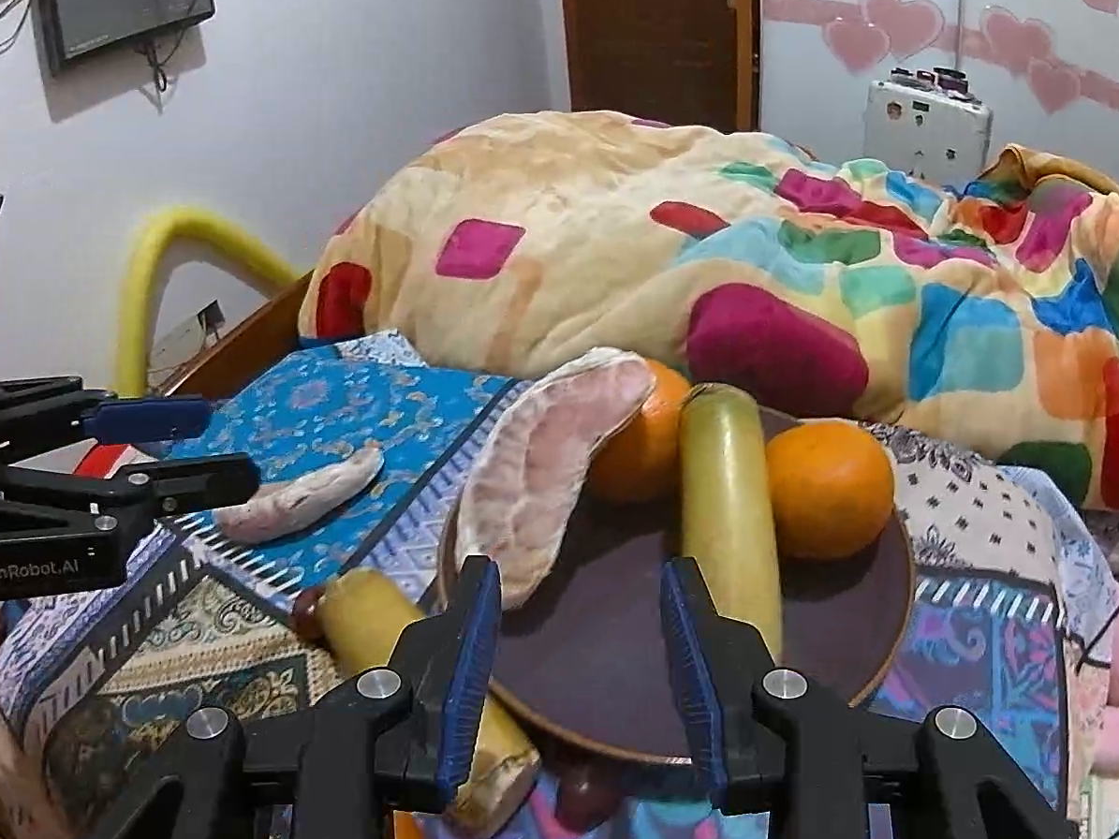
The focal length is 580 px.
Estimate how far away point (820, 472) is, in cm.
20.7
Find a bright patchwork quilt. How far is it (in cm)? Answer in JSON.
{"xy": [1025, 319], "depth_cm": 43.4}
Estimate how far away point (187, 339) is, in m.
1.14
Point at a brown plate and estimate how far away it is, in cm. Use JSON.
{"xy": [579, 666], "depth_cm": 19.8}
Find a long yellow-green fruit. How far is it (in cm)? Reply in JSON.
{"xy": [724, 471], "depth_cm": 19.9}
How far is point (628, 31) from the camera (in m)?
2.16
